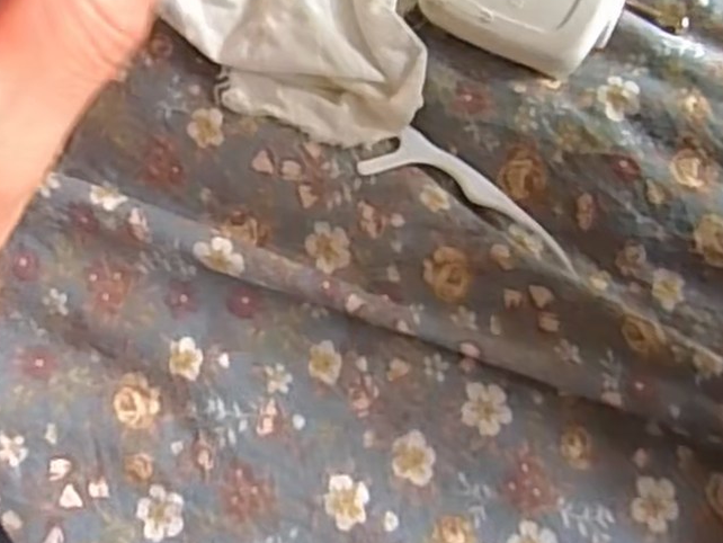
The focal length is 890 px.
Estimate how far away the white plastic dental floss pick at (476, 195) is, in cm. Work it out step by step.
Edge pixels: (357, 162), (571, 261)
Real size ≈ 6.0 cm
Apparent size = √((571 - 357)² + (261 - 162)²) = 236 px
Distance from the camera = focal length × real size / apparent size = 890 × 6.0 / 236 = 22.6 cm
